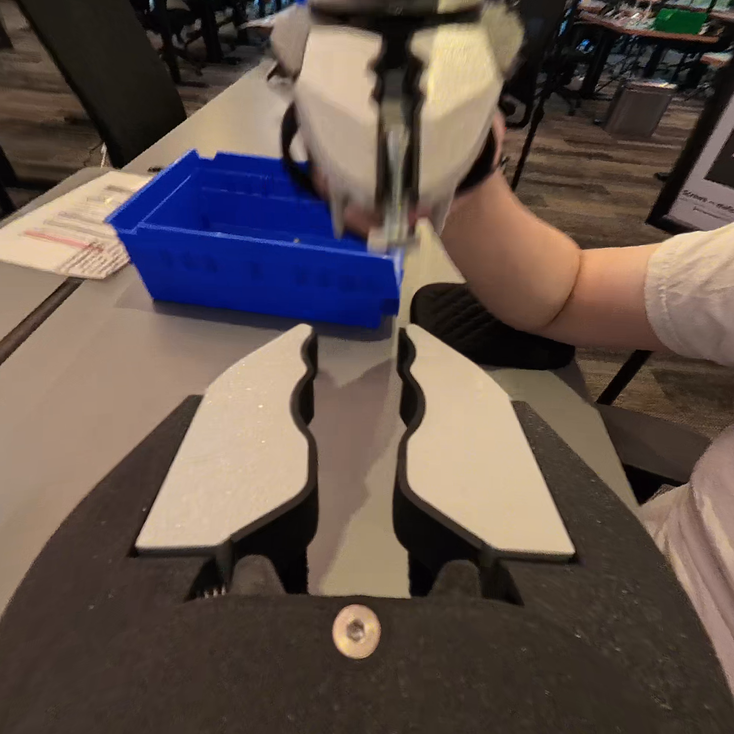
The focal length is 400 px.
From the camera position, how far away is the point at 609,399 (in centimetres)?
91.1

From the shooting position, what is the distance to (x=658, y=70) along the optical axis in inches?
161.15

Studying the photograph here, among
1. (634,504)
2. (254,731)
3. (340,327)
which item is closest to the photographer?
(254,731)

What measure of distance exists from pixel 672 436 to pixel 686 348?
24.5cm

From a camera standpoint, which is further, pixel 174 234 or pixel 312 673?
pixel 174 234

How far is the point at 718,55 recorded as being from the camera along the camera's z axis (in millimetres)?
2910

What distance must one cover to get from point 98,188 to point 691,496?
86.4cm

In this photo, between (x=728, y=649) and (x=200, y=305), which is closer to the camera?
(x=728, y=649)

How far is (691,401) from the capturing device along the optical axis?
4.654ft

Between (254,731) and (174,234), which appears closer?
(254,731)

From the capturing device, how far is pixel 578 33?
381.5 centimetres

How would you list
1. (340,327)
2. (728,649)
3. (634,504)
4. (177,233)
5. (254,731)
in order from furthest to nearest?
(340,327)
(177,233)
(634,504)
(728,649)
(254,731)

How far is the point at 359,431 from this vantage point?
0.357 m

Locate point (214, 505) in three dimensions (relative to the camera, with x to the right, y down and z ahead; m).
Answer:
(-0.026, 0.024, 0.069)

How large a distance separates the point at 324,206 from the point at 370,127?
447mm

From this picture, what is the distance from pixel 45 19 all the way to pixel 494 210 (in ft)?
3.598

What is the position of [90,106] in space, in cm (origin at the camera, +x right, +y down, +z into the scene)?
(-64.5, -61.1, 88.9)

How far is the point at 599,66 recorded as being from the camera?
13.001 ft

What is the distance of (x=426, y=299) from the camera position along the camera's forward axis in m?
0.467

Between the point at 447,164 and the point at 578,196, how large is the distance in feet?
9.785

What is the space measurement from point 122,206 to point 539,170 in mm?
3080

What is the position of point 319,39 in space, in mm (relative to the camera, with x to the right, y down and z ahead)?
(-17, -117, 136)

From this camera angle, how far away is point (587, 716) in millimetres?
45
